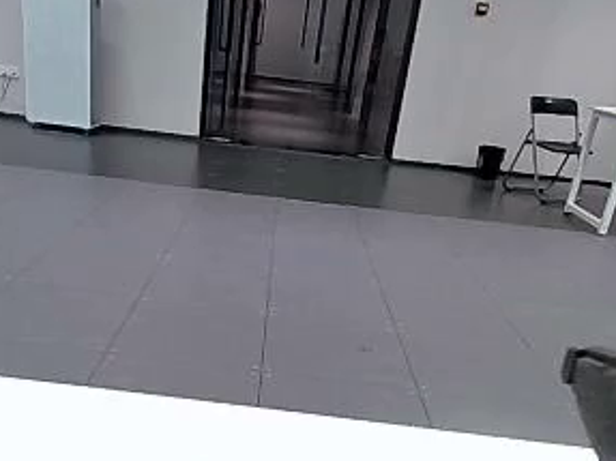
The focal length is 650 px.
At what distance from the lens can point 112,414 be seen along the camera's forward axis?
383 millimetres

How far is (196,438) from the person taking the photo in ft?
1.223

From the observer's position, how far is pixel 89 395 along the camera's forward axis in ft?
1.312

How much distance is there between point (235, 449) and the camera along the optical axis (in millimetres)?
369
